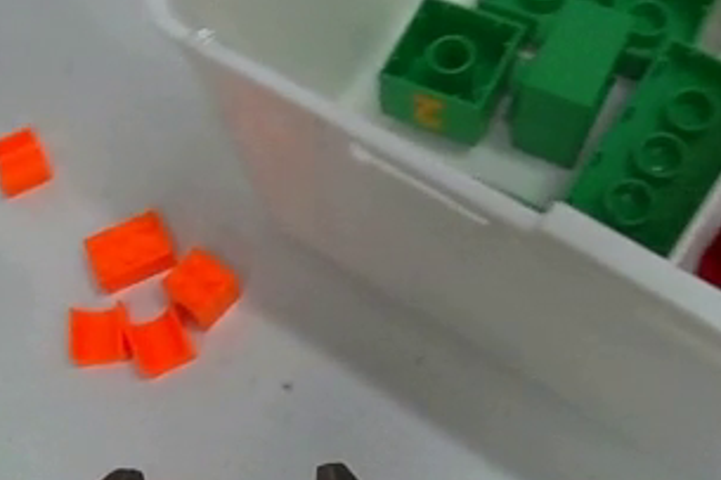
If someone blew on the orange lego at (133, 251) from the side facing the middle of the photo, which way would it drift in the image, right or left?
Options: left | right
left
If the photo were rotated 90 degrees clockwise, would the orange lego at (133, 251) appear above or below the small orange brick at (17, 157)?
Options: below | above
below
